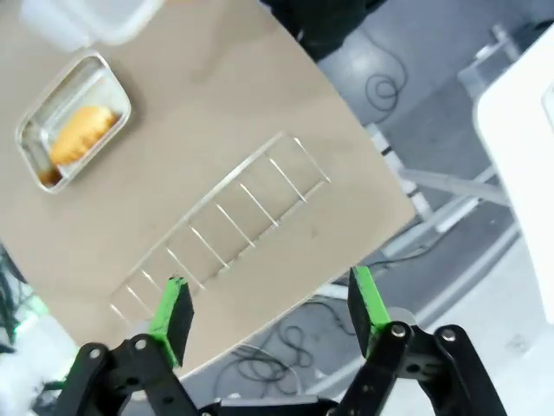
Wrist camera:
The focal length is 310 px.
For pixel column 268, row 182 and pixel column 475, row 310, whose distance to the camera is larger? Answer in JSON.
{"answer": "pixel column 475, row 310"}
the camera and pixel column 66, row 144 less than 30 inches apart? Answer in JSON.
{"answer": true}
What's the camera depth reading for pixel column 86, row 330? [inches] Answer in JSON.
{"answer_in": 17.2}
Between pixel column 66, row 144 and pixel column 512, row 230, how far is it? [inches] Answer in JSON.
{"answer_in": 63.6}
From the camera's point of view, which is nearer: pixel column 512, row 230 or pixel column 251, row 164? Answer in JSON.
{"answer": "pixel column 251, row 164"}
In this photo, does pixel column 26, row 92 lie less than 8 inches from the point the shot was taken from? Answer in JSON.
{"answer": false}
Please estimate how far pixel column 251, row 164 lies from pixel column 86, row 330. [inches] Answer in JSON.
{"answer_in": 15.5}
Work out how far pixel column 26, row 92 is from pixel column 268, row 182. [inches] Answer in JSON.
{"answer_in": 18.5}
